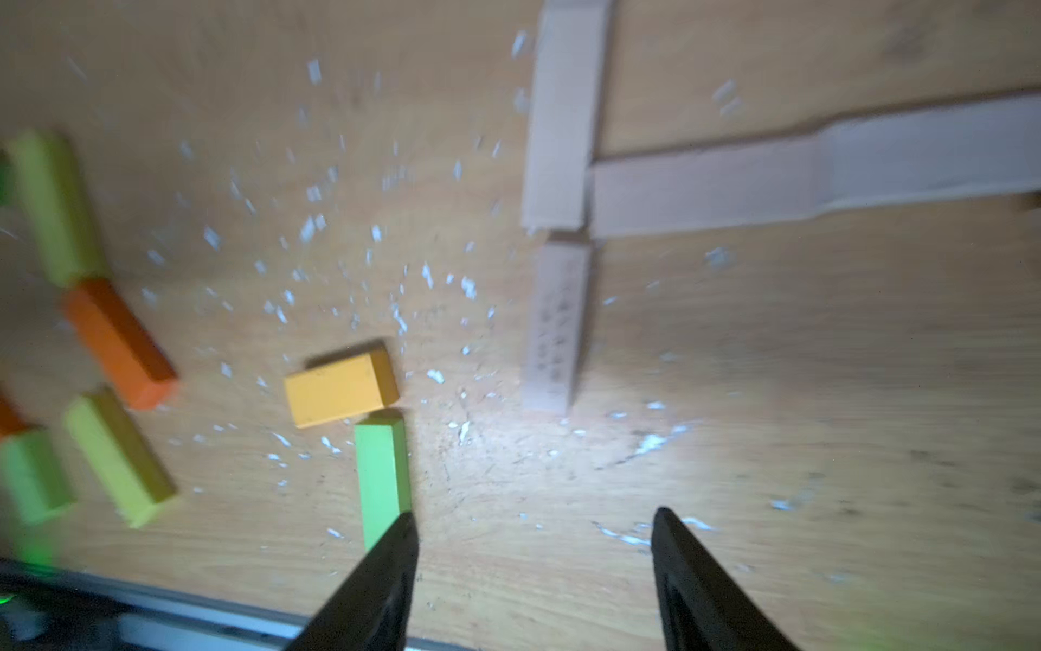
the yellow block near 341,389_width (inches):
1
nearer to lens (the yellow-green building block near 135,480 / the yellow block near 341,389):
yellow block
Euclidean the yellow block near 341,389–the yellow-green building block near 135,480 (inches):
7
